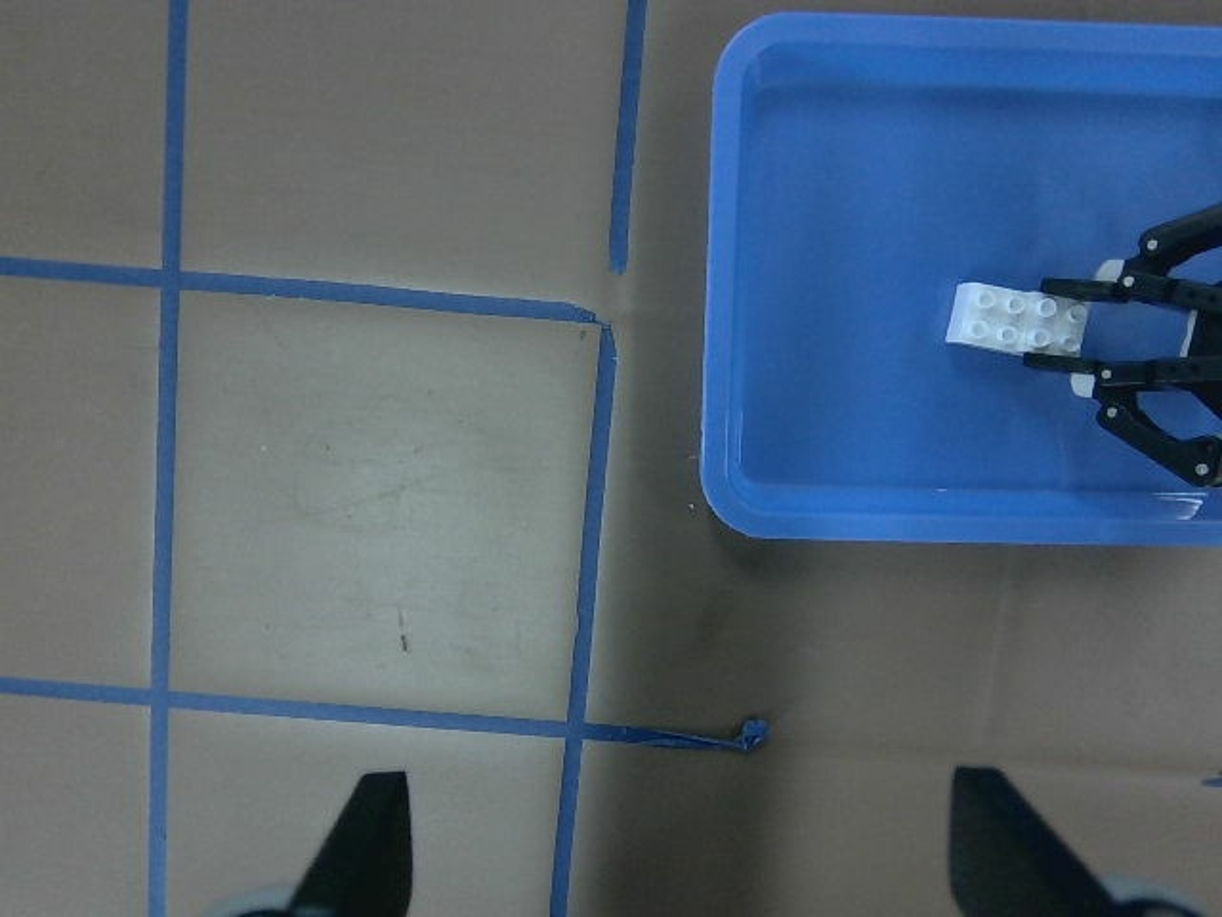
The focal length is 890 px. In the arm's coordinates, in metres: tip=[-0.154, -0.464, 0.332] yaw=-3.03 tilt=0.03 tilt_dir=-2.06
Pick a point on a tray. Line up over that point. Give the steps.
Tray: pixel (902, 157)
Spot straight below the gripper: (631, 512)
Error right in the image ≈ 0.147 m
Error up in the image ≈ 0.190 m
Image right, in the arm's axes = (cos(yaw), sin(yaw)) = (cos(-3.03), sin(-3.03)) = (-0.994, -0.111)
Image up, in the arm's axes = (-sin(yaw), cos(yaw)) = (0.111, -0.994)
Move = error right × image right + error up × image up = 0.147 × (-0.994, -0.111) + 0.190 × (0.111, -0.994) = (-0.125, -0.205) m
Goal = tip + move = (-0.154, -0.464) + (-0.125, -0.205) = (-0.279, -0.669) m
Distance to move = √((-0.125)² + (-0.205)²) = 0.240 m
Already lined up (within 0.02 m)? 0.240 ≥ 0.02, so no
